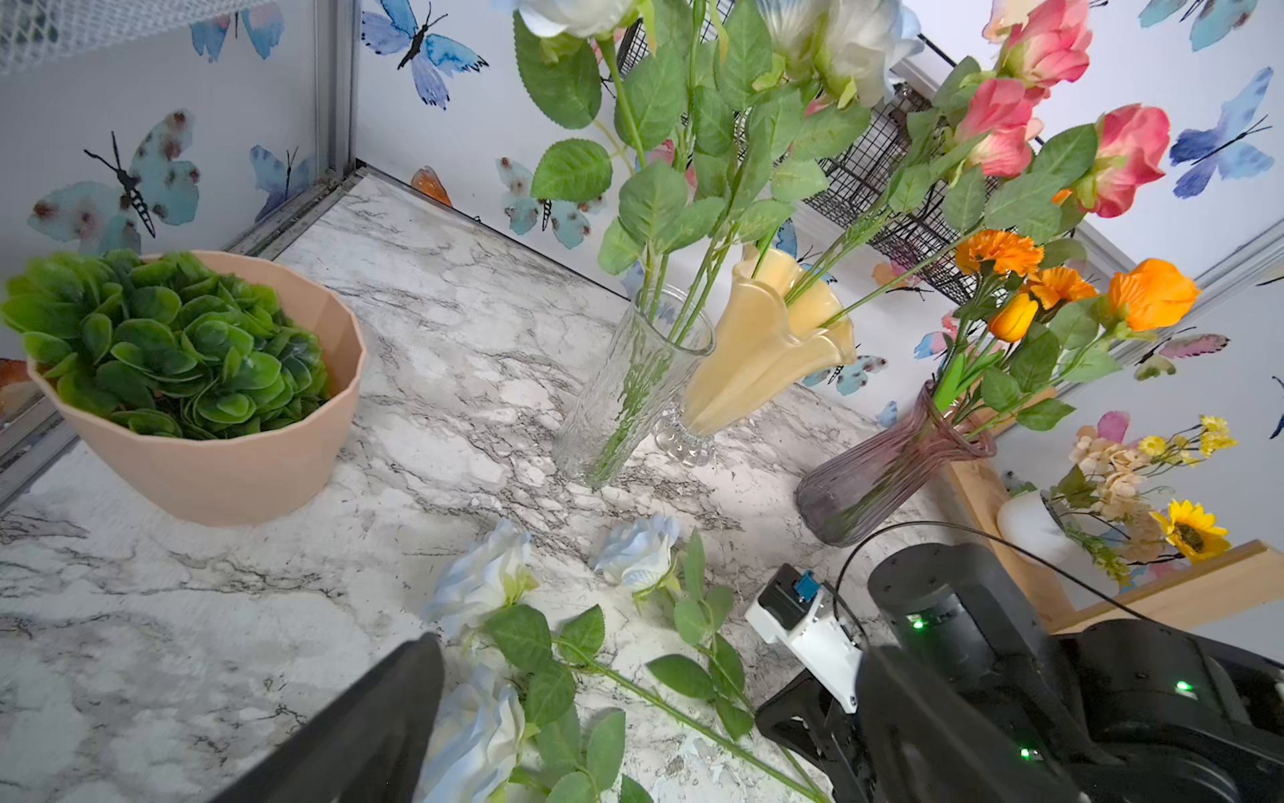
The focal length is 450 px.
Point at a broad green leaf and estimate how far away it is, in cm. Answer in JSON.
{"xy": [572, 174], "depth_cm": 26.9}
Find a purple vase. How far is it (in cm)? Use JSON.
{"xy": [849, 494], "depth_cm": 53.0}
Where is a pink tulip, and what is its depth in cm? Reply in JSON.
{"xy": [1000, 110], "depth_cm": 37.0}
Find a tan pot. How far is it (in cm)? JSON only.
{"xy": [238, 480], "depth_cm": 25.7}
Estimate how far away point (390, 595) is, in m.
0.327
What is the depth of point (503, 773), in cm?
25.5
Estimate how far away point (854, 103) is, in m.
0.282
